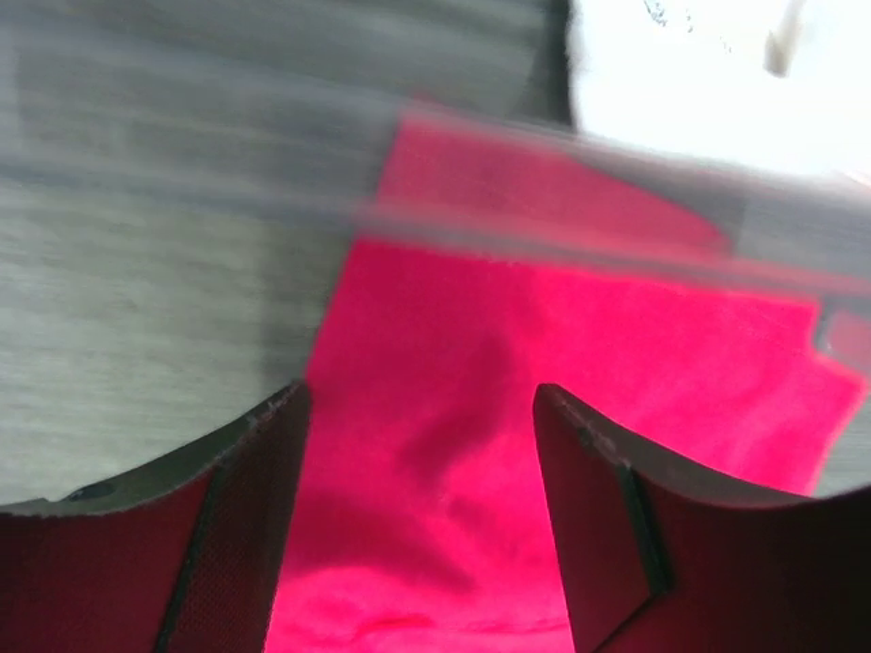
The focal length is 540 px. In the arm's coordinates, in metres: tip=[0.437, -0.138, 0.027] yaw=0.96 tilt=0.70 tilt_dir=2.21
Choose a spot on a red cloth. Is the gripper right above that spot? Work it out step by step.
Red cloth: at (422, 547)
Spot straight below the gripper: (416, 383)
Offset right in the image ≈ 0.002 m
Offset up in the image ≈ -0.057 m
Image right, in the arm's axes = (cos(yaw), sin(yaw)) = (cos(0.96), sin(0.96)) = (0.574, 0.819)
Image up, in the arm's axes = (-sin(yaw), cos(yaw)) = (-0.819, 0.574)
Move = offset right × image right + offset up × image up = 0.002 × (0.574, 0.819) + (-0.057) × (-0.819, 0.574) = (0.048, -0.031) m
Goal = tip + move = (0.437, -0.138) + (0.048, -0.031) = (0.485, -0.169) m
Length of the move = √(0.048² + (-0.031)²) = 0.057 m
Lined up (within 0.02 m)? 0.057 ≥ 0.02, so no
